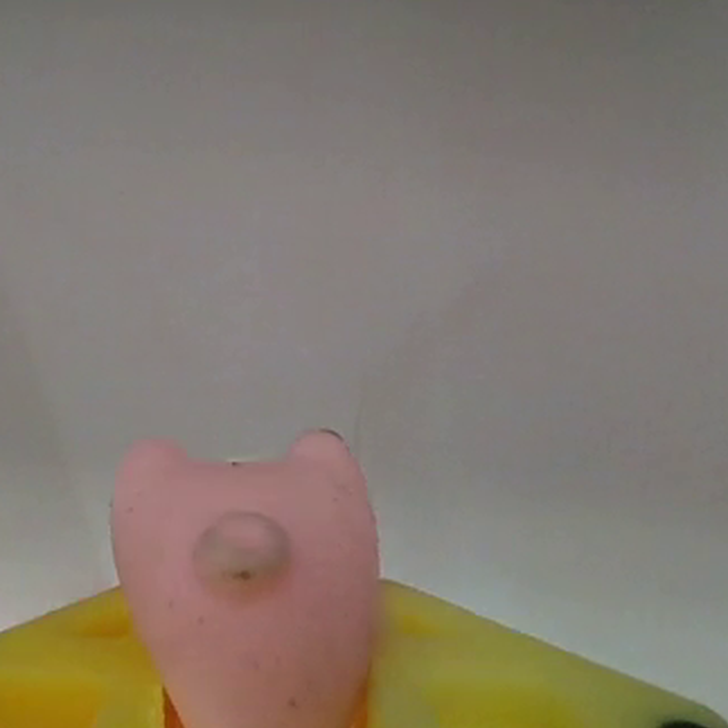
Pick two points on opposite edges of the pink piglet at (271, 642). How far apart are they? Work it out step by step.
Physical size ≈ 1.9 cm
Edges: (149, 649), (377, 636)
Apparent size = √((377 − 149)² + (649 − 636)²) = 228 px
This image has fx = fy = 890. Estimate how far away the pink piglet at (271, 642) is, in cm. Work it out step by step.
Depth = focal length × physical size ÷ apparent size = 890 × 1.9 ÷ 228 = 7.4 cm
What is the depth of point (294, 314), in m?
0.290
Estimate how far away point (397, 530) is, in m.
0.283
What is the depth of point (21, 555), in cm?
30.5
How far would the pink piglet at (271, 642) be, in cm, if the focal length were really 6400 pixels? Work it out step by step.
Depth = focal length × physical size ÷ apparent size = 6400 × 1.9 ÷ 228 = 53.3 cm
